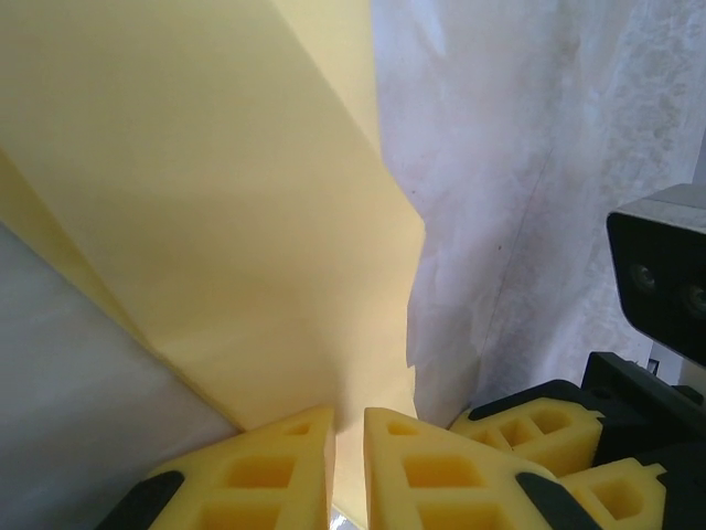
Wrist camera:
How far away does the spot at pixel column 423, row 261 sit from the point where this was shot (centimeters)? 11.1 cm
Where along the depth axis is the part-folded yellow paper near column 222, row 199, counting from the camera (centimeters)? 6.5 cm
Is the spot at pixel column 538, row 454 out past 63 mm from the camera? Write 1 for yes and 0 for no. 1
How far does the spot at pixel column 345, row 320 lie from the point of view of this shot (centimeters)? 9.2 cm
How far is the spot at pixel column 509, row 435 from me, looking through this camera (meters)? 0.122 m
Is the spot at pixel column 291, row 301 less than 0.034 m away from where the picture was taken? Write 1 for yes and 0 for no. 0
